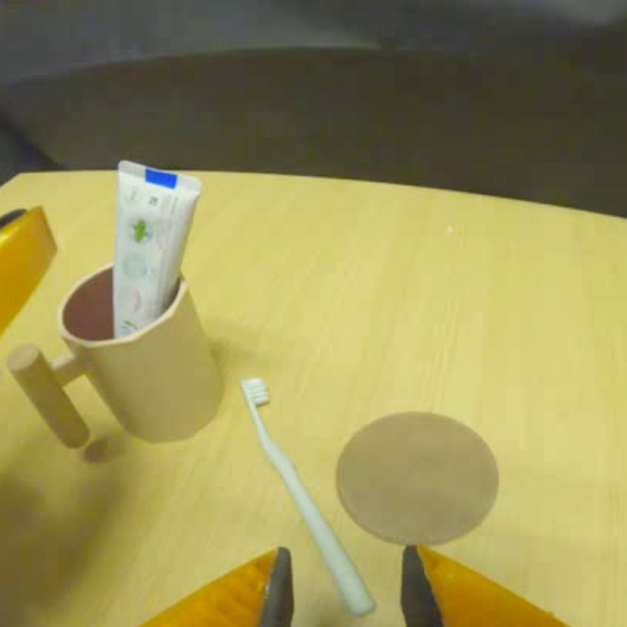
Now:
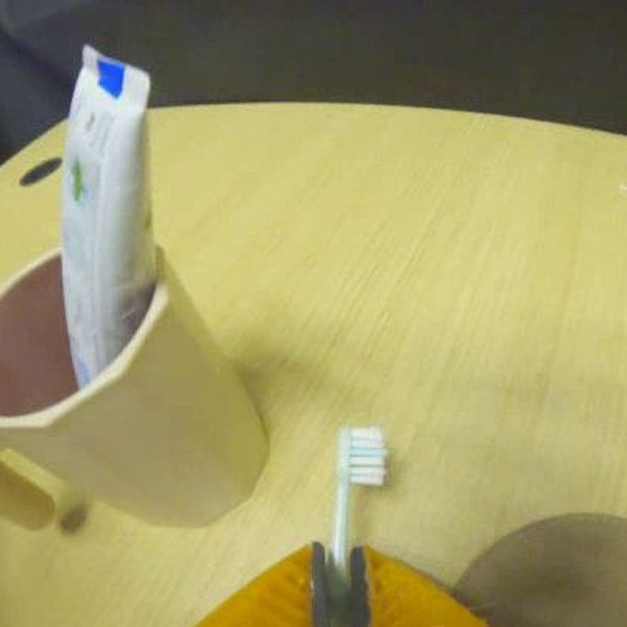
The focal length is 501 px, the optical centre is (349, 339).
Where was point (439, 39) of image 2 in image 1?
[326, 127]
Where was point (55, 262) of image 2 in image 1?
[108, 272]
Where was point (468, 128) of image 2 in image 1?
[345, 192]
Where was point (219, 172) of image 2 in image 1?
hidden
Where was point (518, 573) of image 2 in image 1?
[379, 443]
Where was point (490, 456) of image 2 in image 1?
[356, 384]
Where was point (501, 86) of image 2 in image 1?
[369, 160]
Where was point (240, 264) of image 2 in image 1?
[191, 288]
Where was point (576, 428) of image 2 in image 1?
[407, 367]
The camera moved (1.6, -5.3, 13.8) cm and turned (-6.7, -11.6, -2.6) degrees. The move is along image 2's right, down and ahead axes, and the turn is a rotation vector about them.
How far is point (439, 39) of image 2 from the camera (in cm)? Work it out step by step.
Match in image 1: (326, 127)
Lens distortion: too large to triangulate
Depth by eye ≈ 30.4 cm
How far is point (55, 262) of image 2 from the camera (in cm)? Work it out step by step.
Match in image 1: (108, 272)
Lens distortion: too large to triangulate
Depth by eye ≈ 14.6 cm
